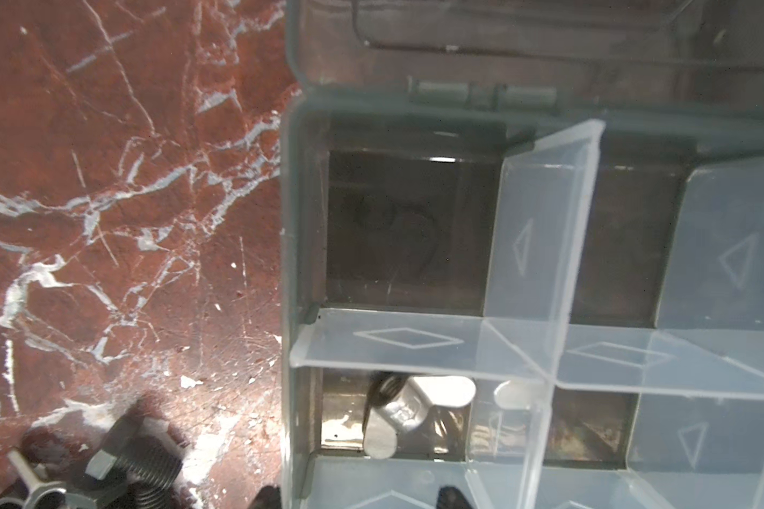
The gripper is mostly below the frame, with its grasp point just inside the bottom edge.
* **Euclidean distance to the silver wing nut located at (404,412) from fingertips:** 5.3 centimeters
